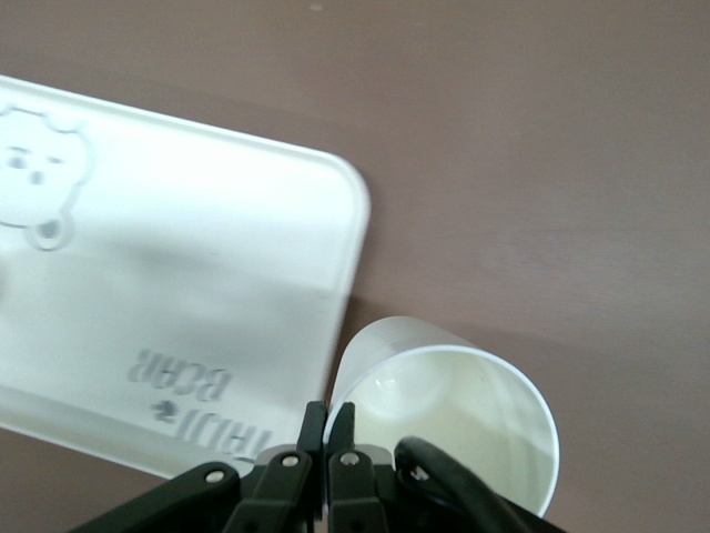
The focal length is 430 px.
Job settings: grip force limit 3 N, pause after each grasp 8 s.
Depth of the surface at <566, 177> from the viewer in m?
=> 0.25
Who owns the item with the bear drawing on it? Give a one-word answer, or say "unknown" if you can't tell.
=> Unknown
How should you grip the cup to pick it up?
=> Put one finger inside the rim and one outside, then close gently so the wall isn't crushed.
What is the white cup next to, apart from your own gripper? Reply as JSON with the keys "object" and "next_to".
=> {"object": "white cup", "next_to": "white tray"}
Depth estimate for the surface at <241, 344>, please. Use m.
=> 0.27
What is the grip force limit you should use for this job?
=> The grip force limit is 3 N.
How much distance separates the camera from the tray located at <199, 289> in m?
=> 0.27
